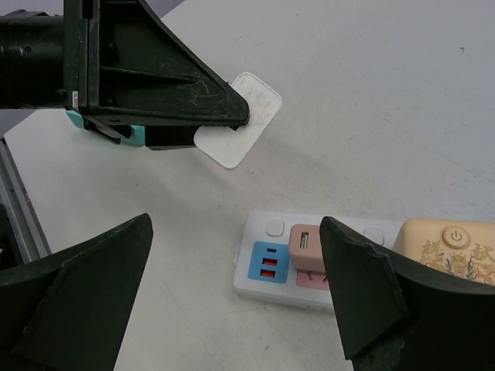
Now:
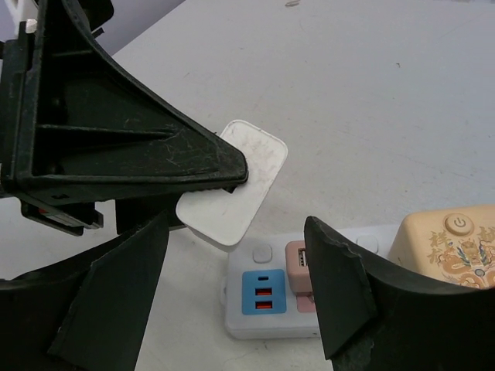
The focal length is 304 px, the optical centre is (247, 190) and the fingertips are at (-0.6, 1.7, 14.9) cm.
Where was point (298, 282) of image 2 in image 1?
[298, 261]
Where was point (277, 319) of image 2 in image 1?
[277, 288]
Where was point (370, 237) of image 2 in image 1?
[378, 230]
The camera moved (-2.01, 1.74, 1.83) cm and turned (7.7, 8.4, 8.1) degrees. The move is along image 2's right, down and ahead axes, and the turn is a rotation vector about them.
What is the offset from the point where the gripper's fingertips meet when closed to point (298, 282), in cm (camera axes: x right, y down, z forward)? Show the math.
Same point in image 1: (298, 261)
Lens distortion: small
Without the rotation = (298, 261) rotated by (-7.7, -8.4, -8.1) degrees = (267, 299)
Shift in x = 267 - 298 = -31 px
Pixels from centre = 267 - 247 = 20 px
Depth = (focal length * move right - pixels from centre * move ahead) / shift = (304 * (-2.01) - 20 * 1.83) / (-31) = (-611.04 - 36.6) / (-31) = -647.64 / (-31) = 20.9 cm
Right of the camera = (x - centre x) * depth / focal length = (298 - 247) * 20.9 / 304 = 3.5 cm
Down from the camera = (y - centre y) * depth / focal length = (282 - 190) * 20.9 / 304 = 6.3 cm
Offset = (right, down, depth) - fingertips = (3.5, 6.3, 20.9) - (-0.6, 1.7, 14.9) = (4.1, 4.6, 6.0) cm
Between the fingers? no
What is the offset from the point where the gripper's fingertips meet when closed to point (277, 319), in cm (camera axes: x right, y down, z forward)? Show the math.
Same point in image 1: (277, 288)
Lens distortion: small
Without the rotation = (277, 288) rotated by (-7.7, -8.4, -8.1) degrees = (250, 332)
Shift in x = 250 - 277 = -27 px
Pixels from centre = 250 - 247 = 3 px
Depth = (focal length * move right - pixels from centre * move ahead) / shift = (304 * (-2.01) - 3 * 1.83) / (-27) = (-611.04 - 5.49) / (-27) = -616.53 / (-27) = 22.8 cm
Right of the camera = (x - centre x) * depth / focal length = (277 - 247) * 22.8 / 304 = 2.2 cm
Down from the camera = (y - centre y) * depth / focal length = (319 - 190) * 22.8 / 304 = 9.7 cm
Offset = (right, down, depth) - fingertips = (2.2, 9.7, 22.8) - (-0.6, 1.7, 14.9) = (2.8, 8.0, 7.9) cm
Between the fingers? no
